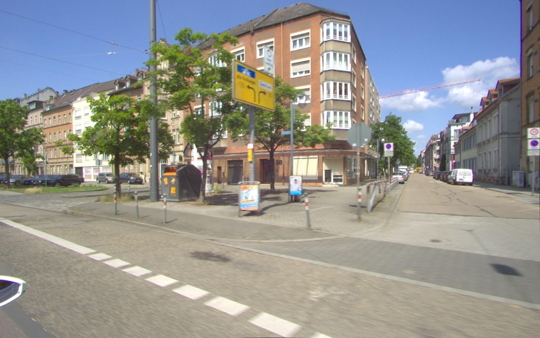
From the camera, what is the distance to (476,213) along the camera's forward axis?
399 inches

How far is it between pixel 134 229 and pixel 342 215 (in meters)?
6.81

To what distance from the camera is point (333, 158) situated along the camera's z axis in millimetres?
27834

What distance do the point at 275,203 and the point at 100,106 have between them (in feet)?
34.3

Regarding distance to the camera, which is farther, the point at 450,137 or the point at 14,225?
the point at 450,137

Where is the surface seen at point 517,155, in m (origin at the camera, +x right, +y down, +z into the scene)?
(24.32, -1.79, 27.13)

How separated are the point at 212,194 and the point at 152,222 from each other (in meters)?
8.21

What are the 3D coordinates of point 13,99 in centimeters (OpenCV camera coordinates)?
(-2614, -734, 2808)

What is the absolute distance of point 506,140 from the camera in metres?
27.5

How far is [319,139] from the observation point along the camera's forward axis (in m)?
17.8

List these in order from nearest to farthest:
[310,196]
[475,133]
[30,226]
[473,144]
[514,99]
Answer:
[30,226] < [310,196] < [514,99] < [475,133] < [473,144]

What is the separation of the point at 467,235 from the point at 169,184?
11761 mm

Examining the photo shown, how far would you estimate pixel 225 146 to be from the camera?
32840 millimetres

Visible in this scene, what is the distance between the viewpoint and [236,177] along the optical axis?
3741 centimetres

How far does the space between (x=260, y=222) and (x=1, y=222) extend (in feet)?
29.1

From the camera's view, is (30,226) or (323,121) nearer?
(30,226)

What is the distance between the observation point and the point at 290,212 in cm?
1056

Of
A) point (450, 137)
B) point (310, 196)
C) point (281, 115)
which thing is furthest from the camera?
point (450, 137)

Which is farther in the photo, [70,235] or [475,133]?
[475,133]

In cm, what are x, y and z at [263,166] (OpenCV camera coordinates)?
(-77, -88, 3130)

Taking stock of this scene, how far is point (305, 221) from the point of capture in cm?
884

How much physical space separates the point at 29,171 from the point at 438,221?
3481 inches

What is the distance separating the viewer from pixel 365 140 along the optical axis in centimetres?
1006
